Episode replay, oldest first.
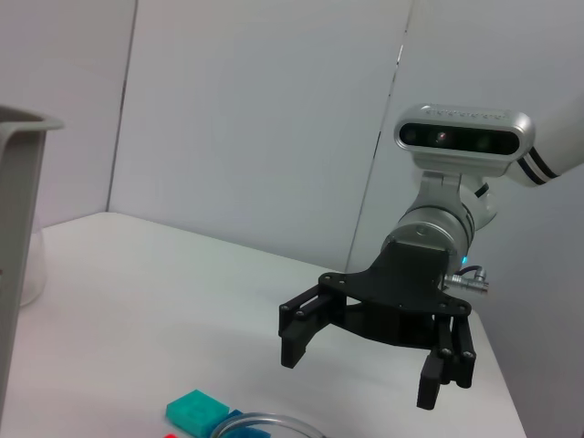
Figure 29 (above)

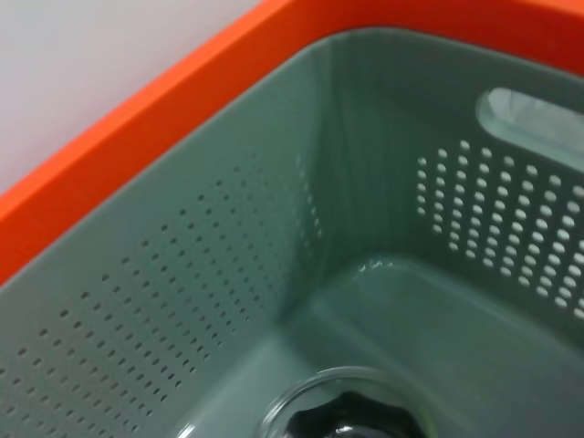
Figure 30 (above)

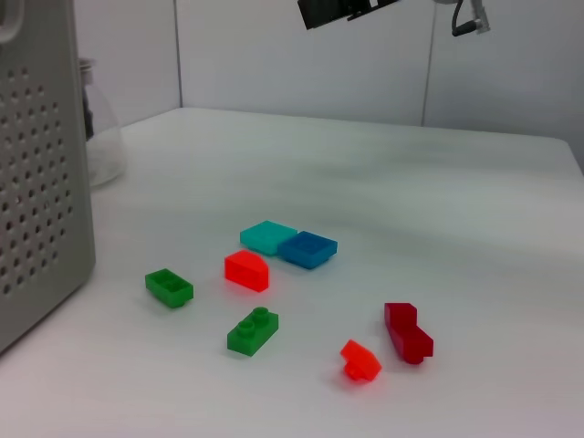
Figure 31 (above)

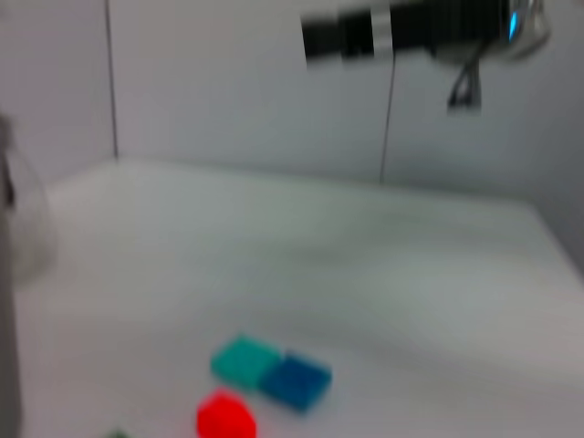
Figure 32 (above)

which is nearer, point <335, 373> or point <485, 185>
Comparing how far point <335, 373> and point <485, 185> are from the camera, the nearer is point <335, 373>.
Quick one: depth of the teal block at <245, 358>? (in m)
The distance between the lens and the teal block at <245, 358> is 0.365 metres.
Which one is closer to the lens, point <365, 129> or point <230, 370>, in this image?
Between point <230, 370> and point <365, 129>, the nearer to the camera turns out to be point <230, 370>.
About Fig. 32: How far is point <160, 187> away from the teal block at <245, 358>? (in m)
In the real scene, point <160, 187> and the teal block at <245, 358> are separated by 0.473 metres, point to point.
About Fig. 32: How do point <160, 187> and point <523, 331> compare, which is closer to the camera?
When point <160, 187> and point <523, 331> are compared by distance to the camera, the closer is point <523, 331>.
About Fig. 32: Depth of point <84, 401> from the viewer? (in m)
From the lens, point <84, 401> is about 0.330 metres away.
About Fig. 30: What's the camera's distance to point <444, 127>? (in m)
In camera coordinates, point <444, 127> has a depth of 0.254 metres.
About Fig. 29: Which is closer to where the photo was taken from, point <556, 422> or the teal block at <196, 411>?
Between the teal block at <196, 411> and point <556, 422>, the nearer to the camera turns out to be the teal block at <196, 411>.
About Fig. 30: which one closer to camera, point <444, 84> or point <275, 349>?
In the depth comparison of point <444, 84> and point <275, 349>, the closer one is point <444, 84>.
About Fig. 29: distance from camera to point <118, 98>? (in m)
Measured from the camera, point <118, 98> is 0.830 metres away.
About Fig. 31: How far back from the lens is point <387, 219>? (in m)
Point <387, 219> is at a depth of 0.479 metres.
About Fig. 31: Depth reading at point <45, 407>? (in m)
The distance between the lens and point <45, 407> is 0.259 metres.
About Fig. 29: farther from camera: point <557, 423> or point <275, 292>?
As for point <557, 423> and point <275, 292>, the farther away is point <557, 423>.
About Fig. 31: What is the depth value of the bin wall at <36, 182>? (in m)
Along the camera's viewing axis, the bin wall at <36, 182> is 0.294 metres out.
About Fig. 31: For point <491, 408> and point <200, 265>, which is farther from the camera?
Of point <491, 408> and point <200, 265>, the one farther from the camera is point <200, 265>.
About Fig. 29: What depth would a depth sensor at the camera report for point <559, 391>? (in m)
Looking through the camera, point <559, 391> is about 0.844 metres away.
